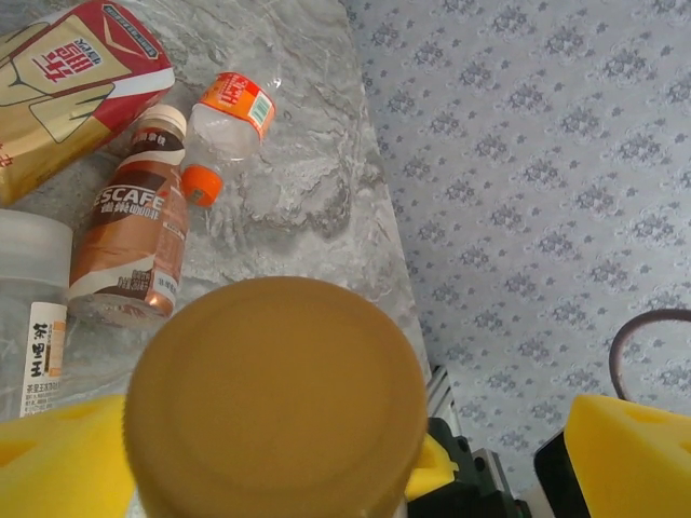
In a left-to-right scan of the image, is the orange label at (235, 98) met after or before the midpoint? Before
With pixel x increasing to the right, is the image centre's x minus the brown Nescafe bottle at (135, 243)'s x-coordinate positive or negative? Positive
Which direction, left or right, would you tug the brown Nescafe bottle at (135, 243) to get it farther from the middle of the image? Left
